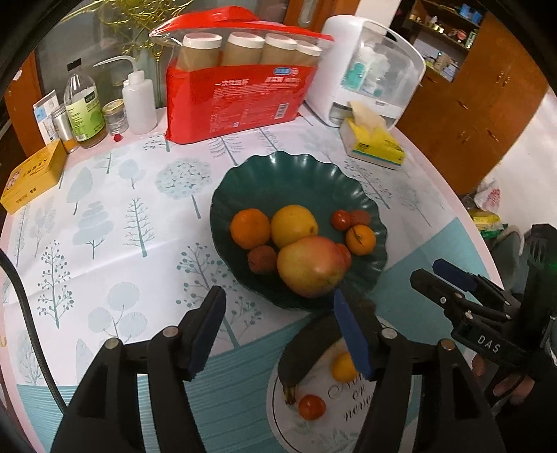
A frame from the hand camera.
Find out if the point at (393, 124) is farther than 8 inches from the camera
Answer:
yes
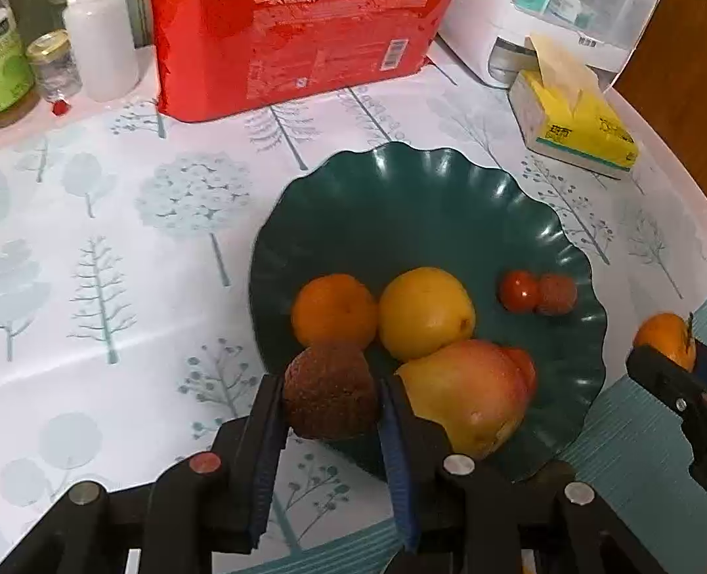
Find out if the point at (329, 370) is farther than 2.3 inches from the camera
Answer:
yes
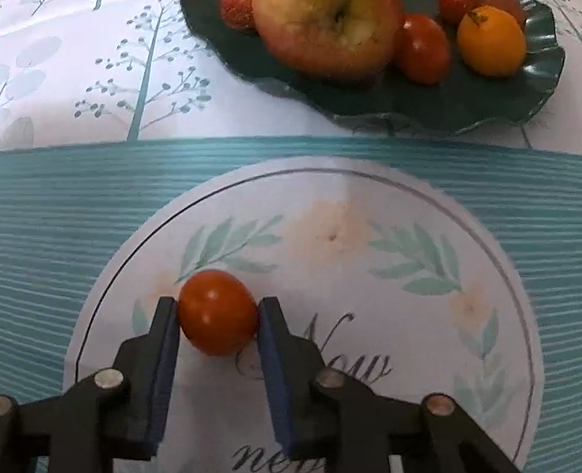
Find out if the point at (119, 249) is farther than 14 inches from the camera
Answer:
no
